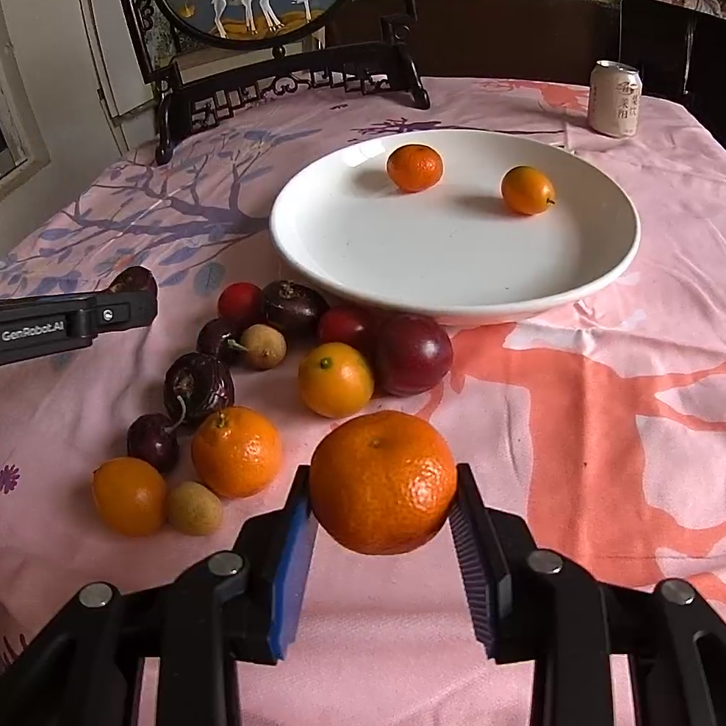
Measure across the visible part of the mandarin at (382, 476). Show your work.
True span ≈ 3.7 cm
Edge pixels: (366, 414), (402, 553)
Span in pixels = √((402 - 366)² + (553 - 414)²) = 144 px
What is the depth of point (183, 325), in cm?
28.2
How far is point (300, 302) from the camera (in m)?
0.239
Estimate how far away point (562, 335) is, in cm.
24.0
